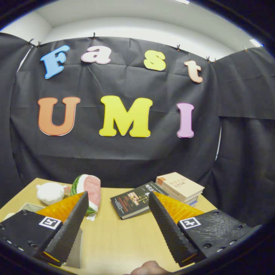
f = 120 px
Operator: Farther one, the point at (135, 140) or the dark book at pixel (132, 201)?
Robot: The point at (135, 140)
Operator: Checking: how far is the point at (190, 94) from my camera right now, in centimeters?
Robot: 93.0 centimeters
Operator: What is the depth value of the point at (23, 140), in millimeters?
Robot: 634 millimeters
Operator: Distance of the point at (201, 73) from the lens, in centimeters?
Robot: 93.6 centimeters
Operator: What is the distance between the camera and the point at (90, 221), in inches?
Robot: 15.1 inches
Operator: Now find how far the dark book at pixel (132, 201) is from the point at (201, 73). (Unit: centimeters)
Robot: 135.0 centimeters
